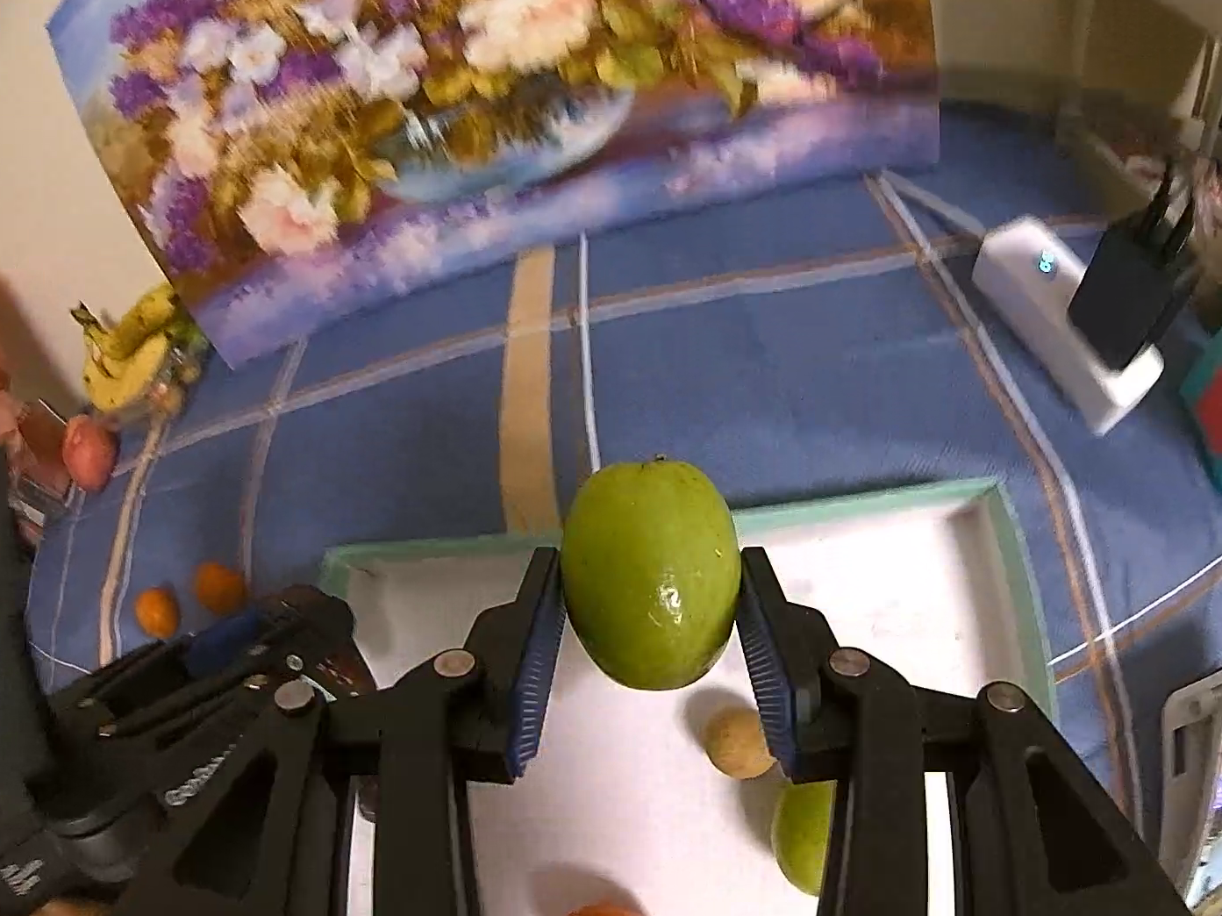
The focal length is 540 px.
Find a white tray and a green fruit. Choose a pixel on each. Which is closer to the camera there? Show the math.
White tray: pixel (625, 812), depth ≈ 16.4 cm
Green fruit: pixel (648, 559), depth ≈ 9.7 cm
Comparison: 9.7 < 16.4
Answer: green fruit
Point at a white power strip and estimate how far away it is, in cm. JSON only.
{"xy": [1029, 270], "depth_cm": 21.3}
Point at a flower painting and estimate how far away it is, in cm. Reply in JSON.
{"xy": [366, 60], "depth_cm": 23.0}
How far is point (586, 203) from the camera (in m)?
0.32
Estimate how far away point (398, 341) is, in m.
0.32
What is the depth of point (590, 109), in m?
0.27
